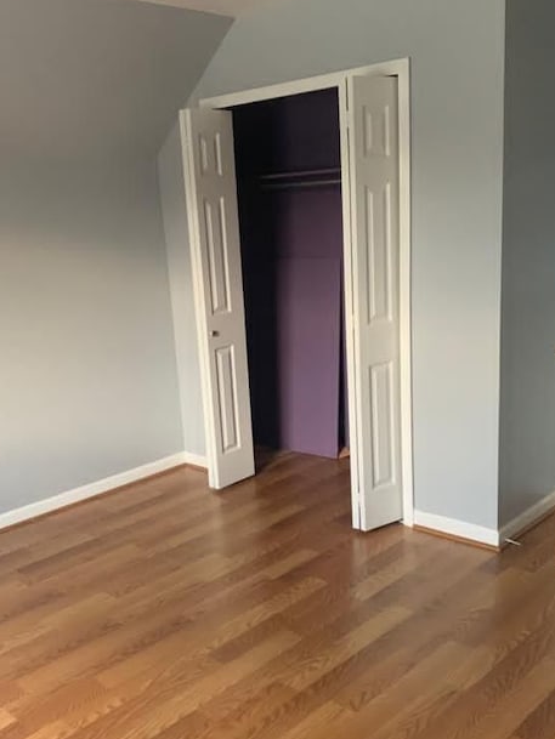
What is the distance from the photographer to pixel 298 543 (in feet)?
11.6

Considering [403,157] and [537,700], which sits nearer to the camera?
[537,700]

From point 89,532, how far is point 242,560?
33.8 inches

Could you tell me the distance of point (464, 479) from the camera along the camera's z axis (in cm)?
341

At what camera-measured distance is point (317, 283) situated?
15.2ft

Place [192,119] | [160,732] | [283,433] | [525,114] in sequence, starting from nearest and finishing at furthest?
1. [160,732]
2. [525,114]
3. [192,119]
4. [283,433]

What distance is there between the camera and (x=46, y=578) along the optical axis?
3304mm

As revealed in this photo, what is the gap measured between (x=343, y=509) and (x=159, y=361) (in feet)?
4.59

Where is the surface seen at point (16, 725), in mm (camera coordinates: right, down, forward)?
(-791, 1077, 2330)

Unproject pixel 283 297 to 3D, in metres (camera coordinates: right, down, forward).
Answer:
(0.03, -0.42, 4.79)

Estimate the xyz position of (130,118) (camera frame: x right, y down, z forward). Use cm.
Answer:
(-72, -123, 399)

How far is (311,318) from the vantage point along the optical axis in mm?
4678

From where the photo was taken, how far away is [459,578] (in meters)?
3.12

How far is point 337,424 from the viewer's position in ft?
15.3

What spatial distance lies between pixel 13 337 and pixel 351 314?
165 cm

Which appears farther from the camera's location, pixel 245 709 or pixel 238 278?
pixel 238 278

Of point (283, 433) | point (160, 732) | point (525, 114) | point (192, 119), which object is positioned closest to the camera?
point (160, 732)

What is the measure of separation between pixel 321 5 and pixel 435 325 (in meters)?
1.42

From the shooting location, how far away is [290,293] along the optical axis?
4.75m

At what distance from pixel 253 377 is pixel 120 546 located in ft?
5.66

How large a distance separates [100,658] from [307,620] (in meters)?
0.75

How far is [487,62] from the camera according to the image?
302 cm
